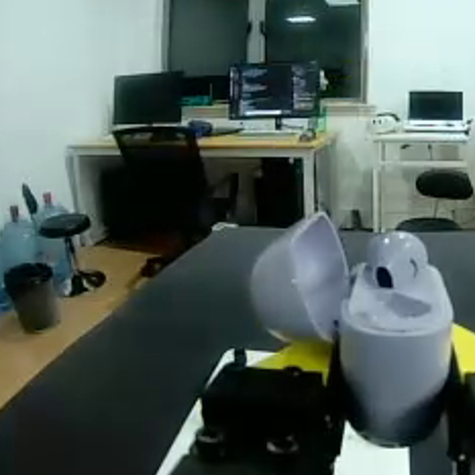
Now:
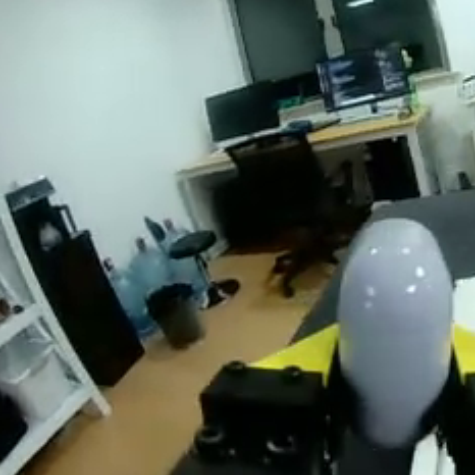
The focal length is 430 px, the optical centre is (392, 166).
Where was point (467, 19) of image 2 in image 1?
[397, 55]
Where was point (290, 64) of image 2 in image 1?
[208, 61]
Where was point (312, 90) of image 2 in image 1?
[222, 93]
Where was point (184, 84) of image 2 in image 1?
[99, 56]
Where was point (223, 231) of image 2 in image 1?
[102, 218]
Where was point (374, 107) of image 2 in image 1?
[278, 123]
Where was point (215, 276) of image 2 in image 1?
[83, 264]
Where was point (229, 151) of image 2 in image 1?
[117, 136]
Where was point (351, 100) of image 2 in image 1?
[257, 111]
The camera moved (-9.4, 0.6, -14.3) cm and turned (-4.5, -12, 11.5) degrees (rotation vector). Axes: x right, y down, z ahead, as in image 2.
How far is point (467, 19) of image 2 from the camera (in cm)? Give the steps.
In image 1: (397, 55)
Lens distortion: too large to triangulate
Depth: about 286.3 cm
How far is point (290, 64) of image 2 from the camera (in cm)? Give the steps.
In image 1: (208, 61)
Lens distortion: too large to triangulate
Depth: about 335.5 cm
